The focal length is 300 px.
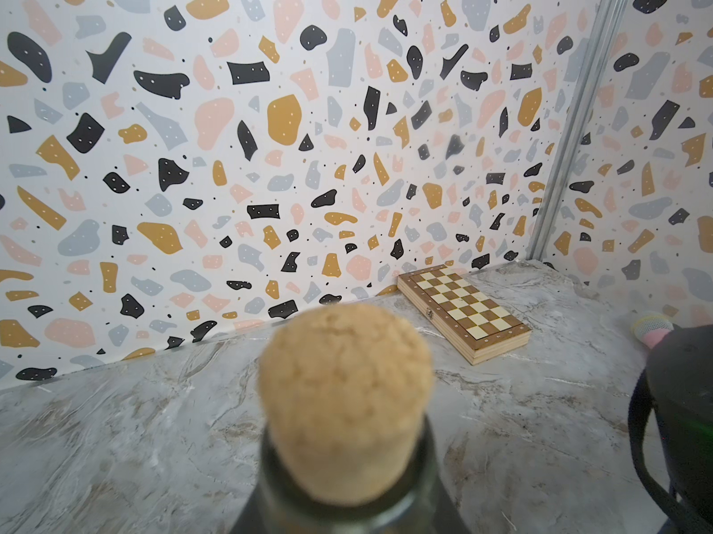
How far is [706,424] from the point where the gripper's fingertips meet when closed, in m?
0.126

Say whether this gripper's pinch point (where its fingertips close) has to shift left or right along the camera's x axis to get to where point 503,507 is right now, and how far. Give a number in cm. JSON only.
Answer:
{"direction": "right", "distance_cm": 16.0}

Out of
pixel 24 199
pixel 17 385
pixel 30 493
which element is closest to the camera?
pixel 30 493

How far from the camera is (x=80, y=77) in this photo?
14.18 inches

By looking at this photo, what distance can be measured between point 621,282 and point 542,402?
0.412 metres

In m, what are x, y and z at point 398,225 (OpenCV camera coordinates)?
(0.086, -0.077, 0.625)

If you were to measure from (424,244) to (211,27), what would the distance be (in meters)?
0.503

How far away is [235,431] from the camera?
1.252 feet

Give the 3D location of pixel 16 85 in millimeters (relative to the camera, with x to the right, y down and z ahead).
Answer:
(-388, -194, 342)

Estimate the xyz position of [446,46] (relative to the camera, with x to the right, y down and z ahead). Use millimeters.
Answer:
(149, -343, 513)

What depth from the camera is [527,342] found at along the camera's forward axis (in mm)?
528

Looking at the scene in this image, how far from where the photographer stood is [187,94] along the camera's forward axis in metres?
0.407

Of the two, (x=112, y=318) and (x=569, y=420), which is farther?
(x=112, y=318)

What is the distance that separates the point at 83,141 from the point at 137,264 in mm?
168

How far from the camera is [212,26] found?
39.1 centimetres

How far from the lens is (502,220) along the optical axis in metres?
0.733

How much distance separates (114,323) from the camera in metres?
0.483

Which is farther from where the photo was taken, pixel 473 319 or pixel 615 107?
pixel 615 107

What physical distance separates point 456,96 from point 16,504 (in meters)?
0.804

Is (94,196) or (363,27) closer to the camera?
(94,196)

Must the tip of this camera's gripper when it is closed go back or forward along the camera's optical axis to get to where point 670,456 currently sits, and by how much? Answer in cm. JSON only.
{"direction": "forward", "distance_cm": 3.0}

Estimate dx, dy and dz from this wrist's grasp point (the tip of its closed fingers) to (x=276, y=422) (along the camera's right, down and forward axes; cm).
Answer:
(-1.3, -2.7, -4.0)

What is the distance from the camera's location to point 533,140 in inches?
26.29

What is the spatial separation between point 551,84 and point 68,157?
2.711 feet

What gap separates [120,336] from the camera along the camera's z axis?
49.5cm

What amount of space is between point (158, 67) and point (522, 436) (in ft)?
2.110

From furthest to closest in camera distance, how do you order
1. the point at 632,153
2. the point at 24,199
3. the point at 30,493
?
the point at 632,153
the point at 24,199
the point at 30,493
